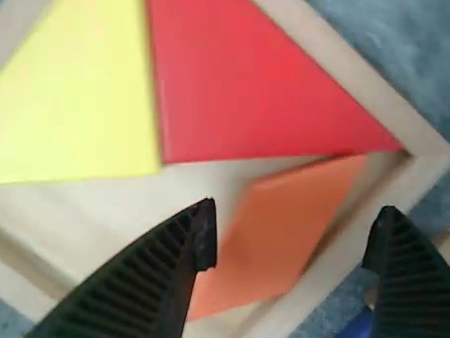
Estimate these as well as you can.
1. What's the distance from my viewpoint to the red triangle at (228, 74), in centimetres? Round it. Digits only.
12
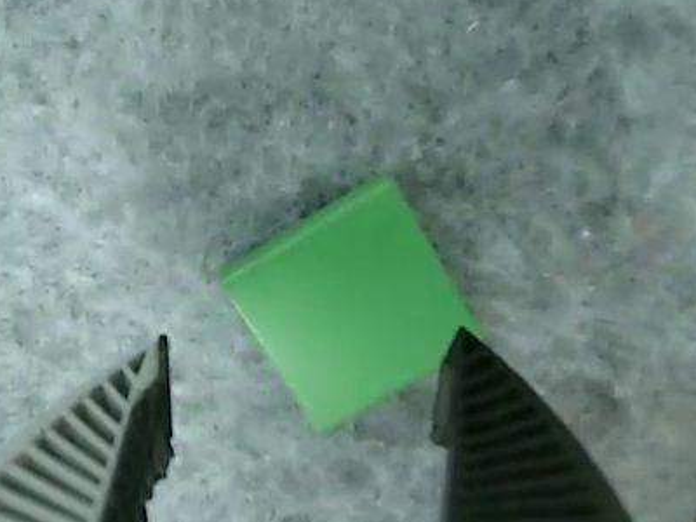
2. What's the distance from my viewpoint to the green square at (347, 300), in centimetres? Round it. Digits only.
14
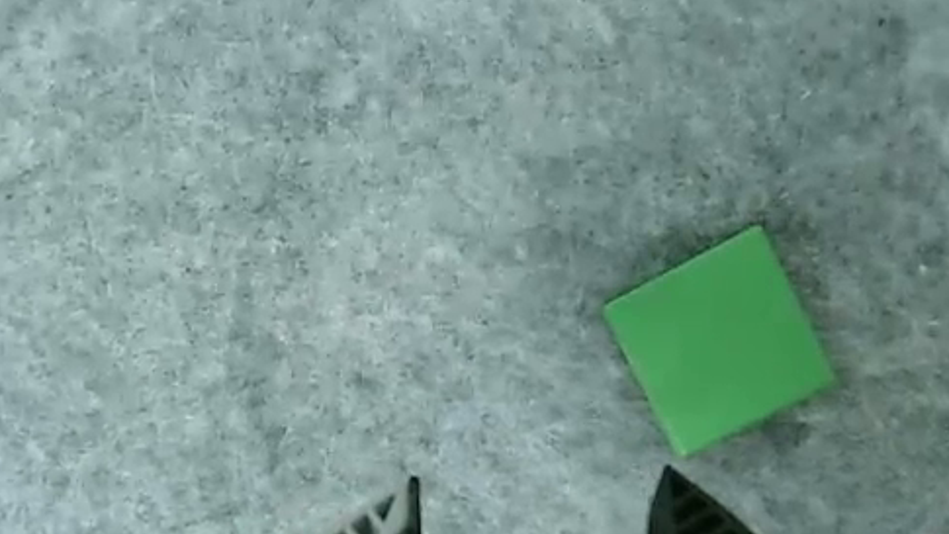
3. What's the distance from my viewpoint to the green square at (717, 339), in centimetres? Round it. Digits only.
18
